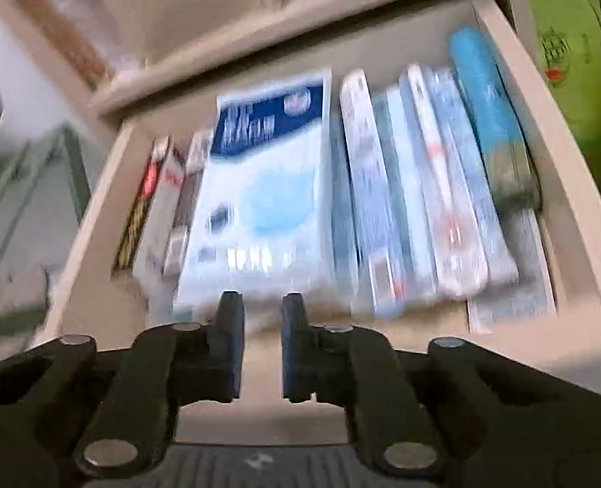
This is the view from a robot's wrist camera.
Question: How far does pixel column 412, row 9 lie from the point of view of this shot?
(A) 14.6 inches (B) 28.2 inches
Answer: A

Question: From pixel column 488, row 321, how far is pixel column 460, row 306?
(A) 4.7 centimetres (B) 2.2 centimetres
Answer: B

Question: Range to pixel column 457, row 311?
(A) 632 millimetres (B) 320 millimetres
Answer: B

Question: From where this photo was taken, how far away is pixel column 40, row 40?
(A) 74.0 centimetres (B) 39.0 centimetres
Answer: B

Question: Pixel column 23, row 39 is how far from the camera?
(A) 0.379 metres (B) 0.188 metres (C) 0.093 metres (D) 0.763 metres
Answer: A

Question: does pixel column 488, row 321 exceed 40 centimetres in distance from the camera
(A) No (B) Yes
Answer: A

